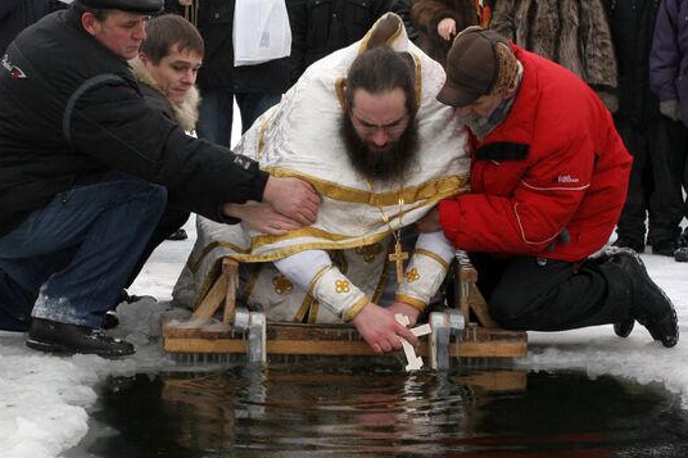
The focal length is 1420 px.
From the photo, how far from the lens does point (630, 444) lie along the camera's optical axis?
4.36 m

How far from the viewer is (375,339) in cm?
516

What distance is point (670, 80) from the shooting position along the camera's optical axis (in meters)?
8.47

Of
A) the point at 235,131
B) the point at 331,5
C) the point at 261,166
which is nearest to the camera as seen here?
the point at 261,166

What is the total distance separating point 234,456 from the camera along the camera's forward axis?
13.6 feet

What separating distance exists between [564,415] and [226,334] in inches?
54.1

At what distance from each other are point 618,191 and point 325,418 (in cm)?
166

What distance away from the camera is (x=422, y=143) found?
5.47m

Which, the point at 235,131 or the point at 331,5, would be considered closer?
the point at 331,5

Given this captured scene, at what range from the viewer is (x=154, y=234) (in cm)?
612

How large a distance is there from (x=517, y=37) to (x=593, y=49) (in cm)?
46

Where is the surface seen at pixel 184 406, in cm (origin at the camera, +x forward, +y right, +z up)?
(482, -54, -60)

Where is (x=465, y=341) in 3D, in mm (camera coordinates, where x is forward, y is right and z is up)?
(5490, 468, -436)

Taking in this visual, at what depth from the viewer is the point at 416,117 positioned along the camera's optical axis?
5438 mm

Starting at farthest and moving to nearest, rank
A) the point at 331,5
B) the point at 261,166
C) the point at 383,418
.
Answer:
1. the point at 331,5
2. the point at 261,166
3. the point at 383,418

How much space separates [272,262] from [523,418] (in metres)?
1.37

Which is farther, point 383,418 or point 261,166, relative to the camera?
point 261,166

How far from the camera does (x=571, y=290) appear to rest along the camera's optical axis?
561 centimetres

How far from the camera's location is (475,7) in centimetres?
834

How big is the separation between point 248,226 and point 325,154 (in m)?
0.41

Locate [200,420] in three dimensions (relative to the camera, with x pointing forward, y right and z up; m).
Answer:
(4.61, -0.46, -0.62)

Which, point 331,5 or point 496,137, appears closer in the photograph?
point 496,137

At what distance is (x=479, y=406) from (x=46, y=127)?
1908 millimetres
